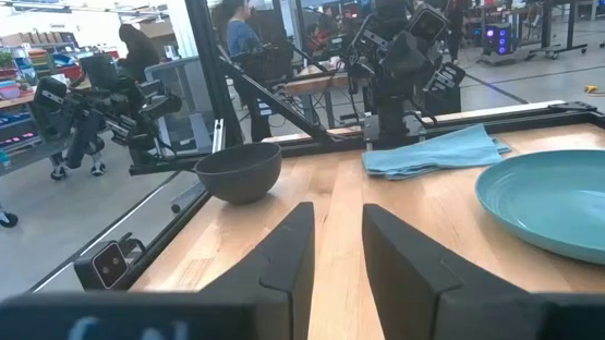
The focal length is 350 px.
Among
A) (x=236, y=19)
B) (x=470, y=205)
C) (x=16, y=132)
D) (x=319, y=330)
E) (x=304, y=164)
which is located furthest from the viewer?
(x=16, y=132)

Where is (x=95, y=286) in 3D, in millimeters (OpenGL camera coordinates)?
(-237, -133, -408)

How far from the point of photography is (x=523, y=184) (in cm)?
48.2

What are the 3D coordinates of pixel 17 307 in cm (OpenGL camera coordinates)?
(-2.7, -1.3, -3.4)

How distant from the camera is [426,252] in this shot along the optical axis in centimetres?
7.3

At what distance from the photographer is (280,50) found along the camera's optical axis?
234.1 centimetres

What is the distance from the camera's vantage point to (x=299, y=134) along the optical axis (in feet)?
2.84

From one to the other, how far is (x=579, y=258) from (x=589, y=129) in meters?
0.45

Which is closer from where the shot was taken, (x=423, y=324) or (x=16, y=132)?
(x=423, y=324)

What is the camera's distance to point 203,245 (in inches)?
19.59

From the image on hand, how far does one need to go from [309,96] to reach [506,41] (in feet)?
15.38

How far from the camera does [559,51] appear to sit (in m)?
4.98

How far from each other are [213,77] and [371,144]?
1.202 ft

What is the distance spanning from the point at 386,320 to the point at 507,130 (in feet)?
2.43

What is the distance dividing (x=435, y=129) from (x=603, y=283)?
47.7cm

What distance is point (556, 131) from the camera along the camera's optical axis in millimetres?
656

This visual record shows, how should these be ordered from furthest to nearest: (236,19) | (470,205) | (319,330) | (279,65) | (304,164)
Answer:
(236,19) → (279,65) → (304,164) → (470,205) → (319,330)

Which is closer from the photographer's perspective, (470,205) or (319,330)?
(319,330)

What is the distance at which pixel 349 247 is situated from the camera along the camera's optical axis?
42.8 cm

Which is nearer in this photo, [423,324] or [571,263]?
[423,324]

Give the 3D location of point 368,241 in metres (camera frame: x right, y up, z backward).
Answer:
(0.018, -0.020, -0.098)

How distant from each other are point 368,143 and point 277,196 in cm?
24.6

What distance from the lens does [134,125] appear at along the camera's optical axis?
765 mm
